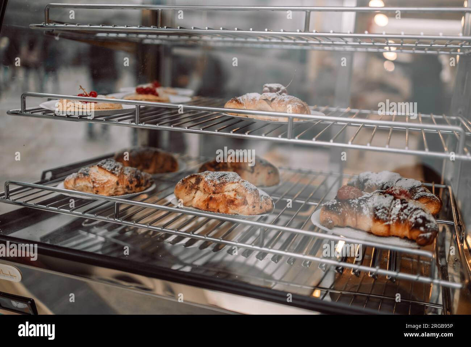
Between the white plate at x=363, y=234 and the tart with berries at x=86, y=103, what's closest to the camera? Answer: I'd say the white plate.
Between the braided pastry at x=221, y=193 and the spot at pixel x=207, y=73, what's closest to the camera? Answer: I'd say the braided pastry at x=221, y=193.
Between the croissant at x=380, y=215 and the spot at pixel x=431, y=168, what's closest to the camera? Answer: I'd say the croissant at x=380, y=215.
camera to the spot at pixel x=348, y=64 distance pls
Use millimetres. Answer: 1046 mm.
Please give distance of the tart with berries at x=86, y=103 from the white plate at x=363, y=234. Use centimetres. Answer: Roughly 46.5 cm in a straight line.
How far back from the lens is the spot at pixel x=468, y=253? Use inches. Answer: Close to 32.8 in.
